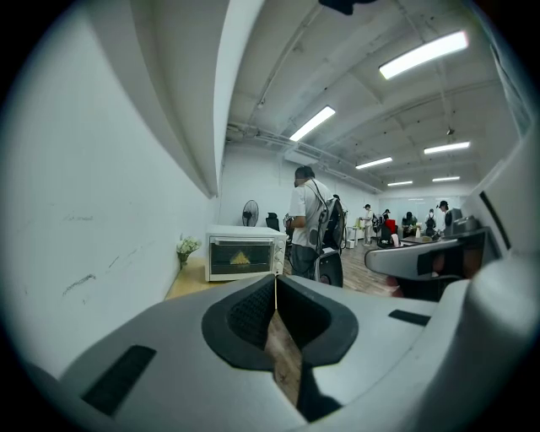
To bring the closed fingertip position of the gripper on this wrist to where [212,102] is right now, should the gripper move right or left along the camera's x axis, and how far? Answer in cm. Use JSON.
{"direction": "left", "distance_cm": 21.4}

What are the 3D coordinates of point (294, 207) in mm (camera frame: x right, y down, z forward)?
(187, -58, 1051)

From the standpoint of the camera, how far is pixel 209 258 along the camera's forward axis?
560mm

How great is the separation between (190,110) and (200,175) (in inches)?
38.08

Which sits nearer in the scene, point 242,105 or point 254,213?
point 242,105

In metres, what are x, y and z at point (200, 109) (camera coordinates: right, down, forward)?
(-0.265, -0.386, 0.351)

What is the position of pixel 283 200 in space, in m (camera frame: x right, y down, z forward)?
(0.347, -0.418, 3.840)

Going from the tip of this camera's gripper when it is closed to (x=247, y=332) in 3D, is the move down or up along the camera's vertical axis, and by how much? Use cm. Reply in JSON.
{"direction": "down", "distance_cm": 2.2}

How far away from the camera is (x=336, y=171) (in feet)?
13.58

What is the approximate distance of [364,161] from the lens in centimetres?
393.2

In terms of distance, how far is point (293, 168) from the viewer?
398.1 centimetres

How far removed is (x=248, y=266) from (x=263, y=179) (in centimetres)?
327.0

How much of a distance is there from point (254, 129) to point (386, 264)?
133.91 inches

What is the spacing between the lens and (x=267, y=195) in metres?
3.69

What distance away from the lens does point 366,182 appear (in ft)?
15.66

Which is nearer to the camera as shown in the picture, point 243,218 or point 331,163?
point 243,218

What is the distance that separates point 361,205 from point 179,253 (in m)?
6.38

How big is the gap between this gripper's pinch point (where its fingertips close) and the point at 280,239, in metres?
0.59

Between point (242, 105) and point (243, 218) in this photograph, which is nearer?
point (242, 105)

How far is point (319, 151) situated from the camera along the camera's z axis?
3.39 m

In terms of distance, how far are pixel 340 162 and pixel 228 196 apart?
12.271 ft

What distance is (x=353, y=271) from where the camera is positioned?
2.41 meters

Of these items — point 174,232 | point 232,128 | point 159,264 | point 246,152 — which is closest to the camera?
point 159,264

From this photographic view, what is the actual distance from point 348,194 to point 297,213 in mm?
4841

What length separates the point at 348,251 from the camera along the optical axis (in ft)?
12.77

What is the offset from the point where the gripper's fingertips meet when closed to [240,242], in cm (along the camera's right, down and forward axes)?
(-16.2, 8.6, 49.1)

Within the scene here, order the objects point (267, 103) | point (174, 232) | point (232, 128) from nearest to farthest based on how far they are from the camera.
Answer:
point (174, 232) → point (267, 103) → point (232, 128)
